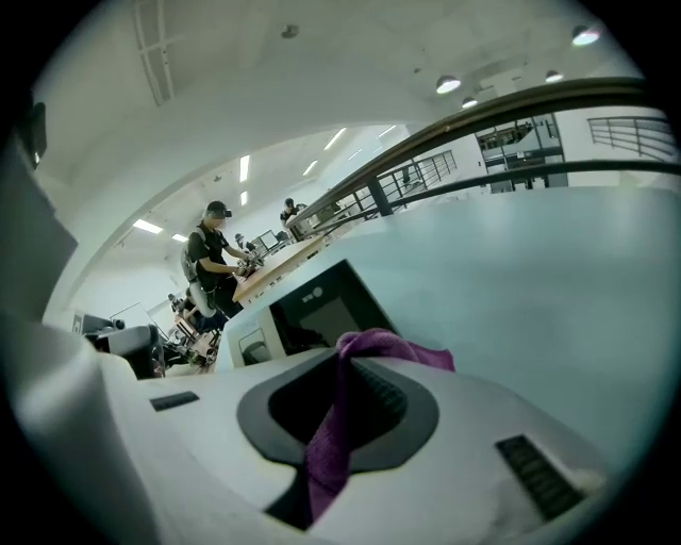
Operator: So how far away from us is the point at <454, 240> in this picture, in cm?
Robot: It's 27.7 cm away.
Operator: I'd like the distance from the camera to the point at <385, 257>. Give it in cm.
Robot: Its depth is about 36.9 cm.
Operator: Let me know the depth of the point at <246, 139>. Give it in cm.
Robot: Depth: 154.3 cm.
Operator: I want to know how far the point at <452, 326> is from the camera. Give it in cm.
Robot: Roughly 14.3 cm from the viewpoint.
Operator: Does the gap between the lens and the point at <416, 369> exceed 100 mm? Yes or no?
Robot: no
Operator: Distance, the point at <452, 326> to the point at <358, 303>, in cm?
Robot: Around 10.7 cm.
